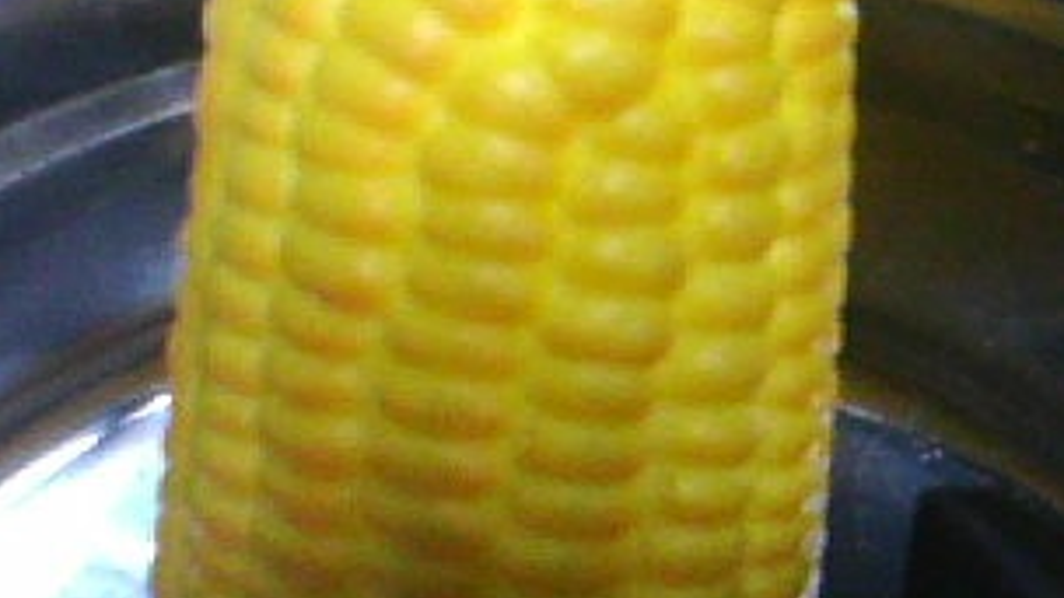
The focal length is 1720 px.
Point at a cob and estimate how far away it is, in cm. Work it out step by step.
Position in the image: (505, 333)
Edges: (187, 243), (841, 286)
Apparent size = sqrt((841 - 187)^2 + (286 - 243)^2) = 655 px
Real size ≈ 4.1 cm
Depth = focal length * real size / apparent size = 1720 * 4.1 / 655 = 10.8 cm
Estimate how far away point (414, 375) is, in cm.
10.3
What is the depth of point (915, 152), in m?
0.149
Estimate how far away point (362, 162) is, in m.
0.102
